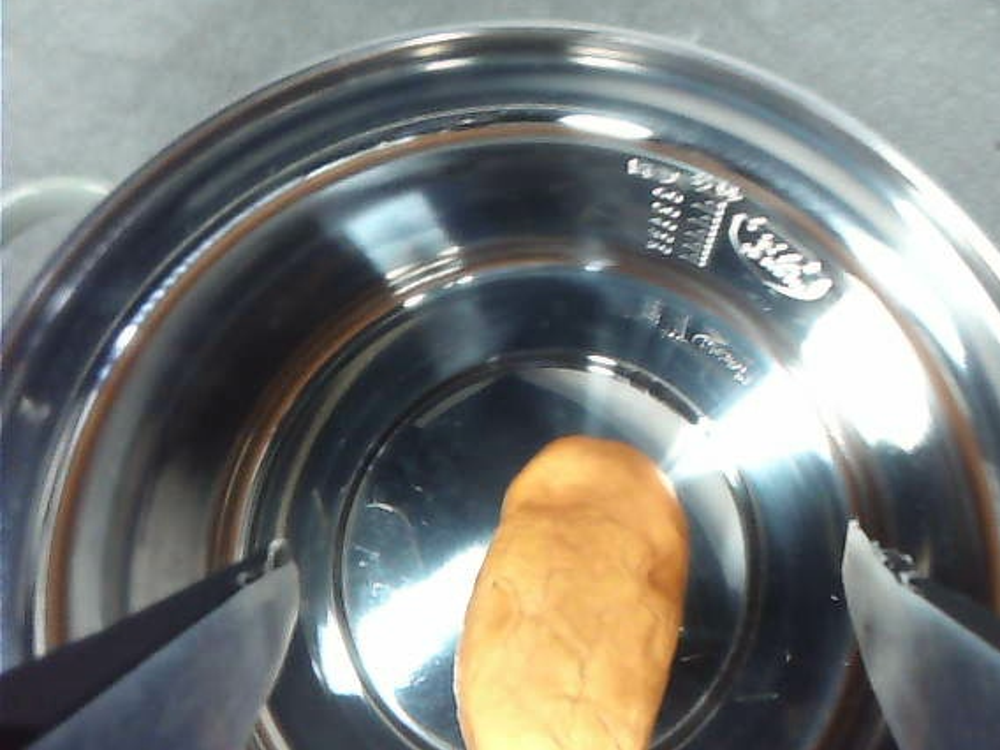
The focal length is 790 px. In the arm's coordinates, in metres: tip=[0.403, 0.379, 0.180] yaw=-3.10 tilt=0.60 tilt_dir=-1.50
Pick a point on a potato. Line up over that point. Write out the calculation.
Potato: at (573, 615)
Spot straight below the gripper: (579, 572)
Offset right in the image ~ -0.001 m
Offset up in the image ~ -0.009 m
Image right, in the arm's axes = (cos(yaw), sin(yaw)) = (cos(-3.10), sin(-3.10)) = (-0.999, -0.042)
Image up, in the arm's axes = (-sin(yaw), cos(yaw)) = (0.042, -0.999)
Move = offset right * image right + offset up * image up = -0.001 * (-0.999, -0.042) + (-0.009) * (0.042, -0.999) = (0.001, 0.009) m
New position = tip + move = (0.403, 0.379) + (0.001, 0.009) = (0.404, 0.388) m
Distance to move = sqrt(0.001**2 + 0.009**2) = 0.009 m
Lined up before moving (within 0.02 m)? 0.009 < 0.02, so yes
